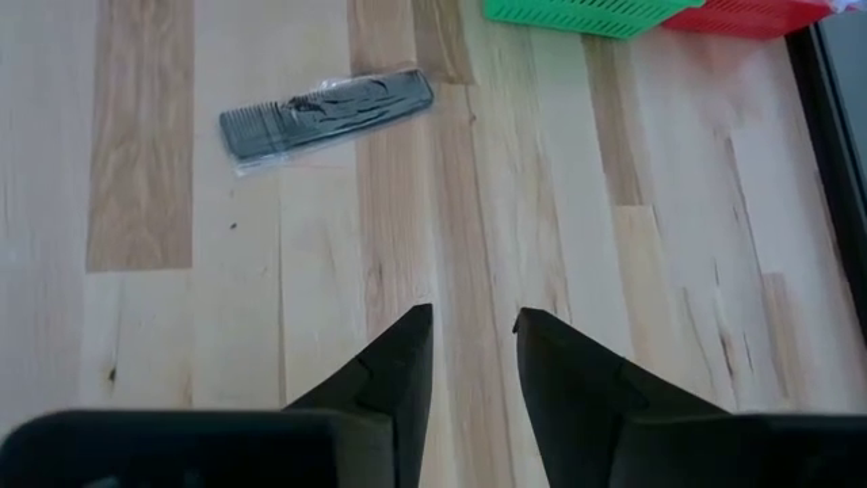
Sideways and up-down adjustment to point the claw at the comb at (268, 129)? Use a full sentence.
Relative to where the gripper currently aims, the comb lies 10.5 centimeters to the left and 3.0 centimeters up.
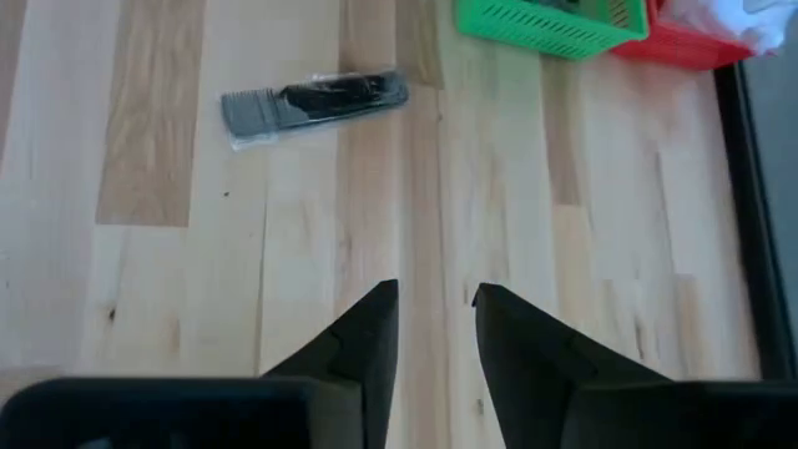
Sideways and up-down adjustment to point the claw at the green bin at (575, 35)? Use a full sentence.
Relative to where the gripper currently aims, the green bin lies 12.7 centimeters to the right and 8.5 centimeters up.
